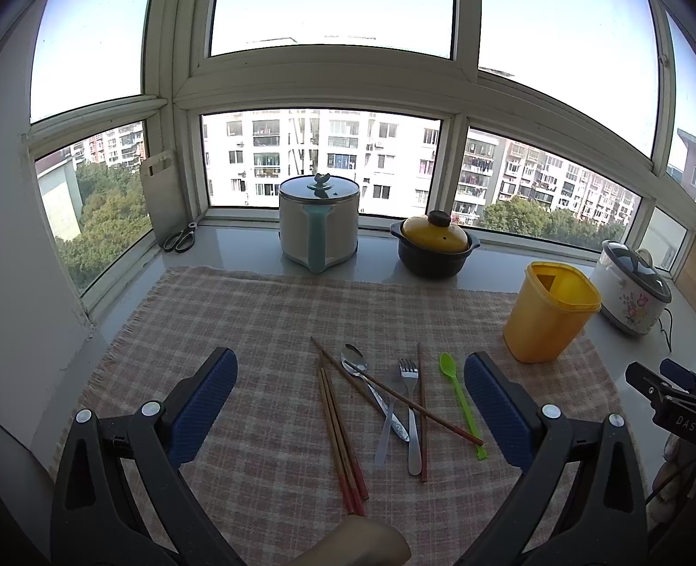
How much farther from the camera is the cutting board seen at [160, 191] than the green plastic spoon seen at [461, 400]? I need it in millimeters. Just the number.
218
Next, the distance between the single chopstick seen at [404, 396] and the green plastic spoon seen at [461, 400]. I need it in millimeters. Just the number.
82
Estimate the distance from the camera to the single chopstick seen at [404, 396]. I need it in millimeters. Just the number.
344
